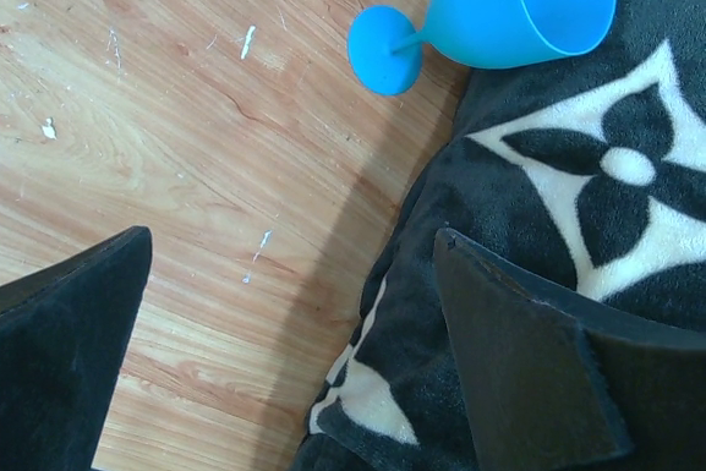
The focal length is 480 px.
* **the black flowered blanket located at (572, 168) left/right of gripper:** Right.
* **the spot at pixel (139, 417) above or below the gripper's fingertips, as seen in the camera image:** Below.
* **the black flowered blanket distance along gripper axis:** 88 millimetres.
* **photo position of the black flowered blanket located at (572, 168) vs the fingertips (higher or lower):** Higher.
